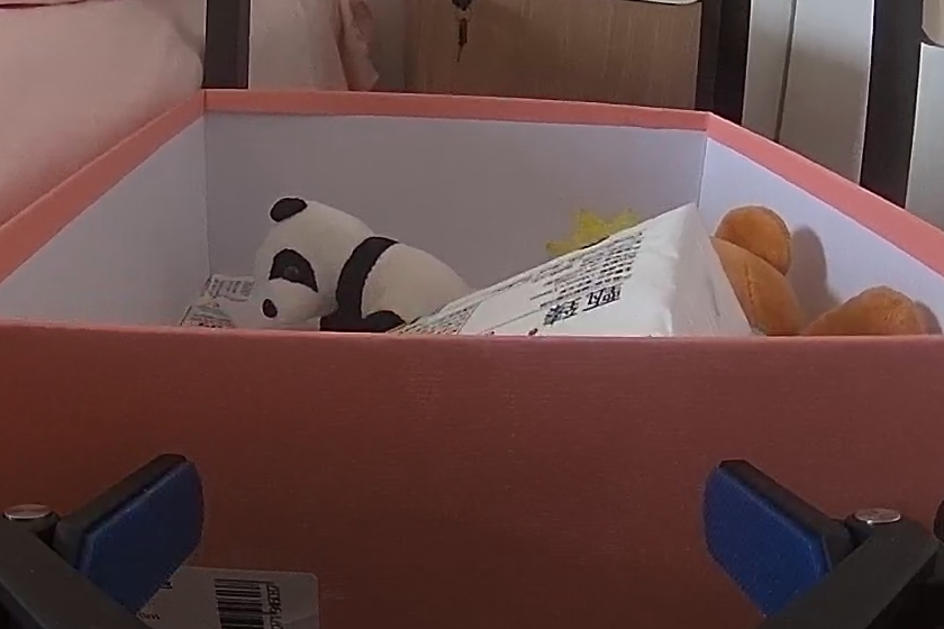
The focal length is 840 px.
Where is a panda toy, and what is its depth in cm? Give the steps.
Position in the image: (326, 270)
Opposite edges: (256, 258), (466, 287)
Apparent span = sqrt((466 - 256)**2 + (287 - 258)**2) = 212 px
True span ~ 9.9 cm
Depth = focal length * true span / apparent span = 840 * 9.9 / 212 = 39.2 cm
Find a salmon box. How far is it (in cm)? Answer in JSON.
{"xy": [470, 513], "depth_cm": 16.7}
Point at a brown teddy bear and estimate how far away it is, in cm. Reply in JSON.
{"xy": [751, 239], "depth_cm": 33.6}
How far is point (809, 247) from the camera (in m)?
0.35
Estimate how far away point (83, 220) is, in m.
0.27
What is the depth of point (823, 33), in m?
1.26
